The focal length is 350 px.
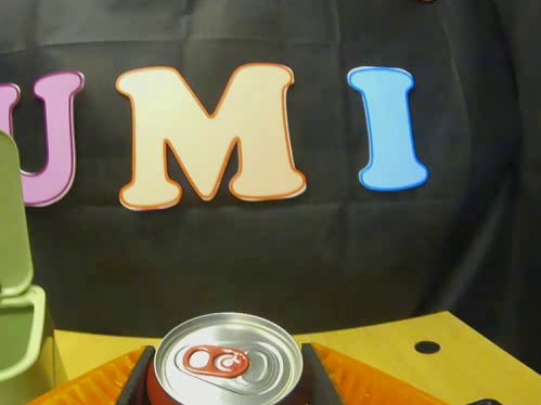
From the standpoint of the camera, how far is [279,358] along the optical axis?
11.6 cm

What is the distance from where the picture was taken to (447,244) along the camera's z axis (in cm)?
67.9

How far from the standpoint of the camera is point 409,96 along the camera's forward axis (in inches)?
25.68

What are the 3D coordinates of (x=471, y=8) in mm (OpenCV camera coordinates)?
(535, -553, 644)

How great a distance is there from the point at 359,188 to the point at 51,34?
28.52 inches

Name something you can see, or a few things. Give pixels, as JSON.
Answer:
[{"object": "desktop", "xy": [496, 384]}]

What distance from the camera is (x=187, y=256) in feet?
2.08

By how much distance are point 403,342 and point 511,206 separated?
0.40 meters

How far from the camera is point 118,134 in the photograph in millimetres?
573

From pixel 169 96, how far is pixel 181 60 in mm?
89

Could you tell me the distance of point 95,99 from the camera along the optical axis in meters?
0.56

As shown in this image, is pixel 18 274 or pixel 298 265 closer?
pixel 18 274

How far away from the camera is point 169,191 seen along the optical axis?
0.60m

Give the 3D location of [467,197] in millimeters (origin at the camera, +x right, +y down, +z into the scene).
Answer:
(426, -9, 661)

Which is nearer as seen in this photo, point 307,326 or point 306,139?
point 306,139

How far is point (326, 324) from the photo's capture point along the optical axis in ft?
2.36

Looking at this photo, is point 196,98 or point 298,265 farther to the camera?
point 298,265

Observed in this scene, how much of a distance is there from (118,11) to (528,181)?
0.95 m
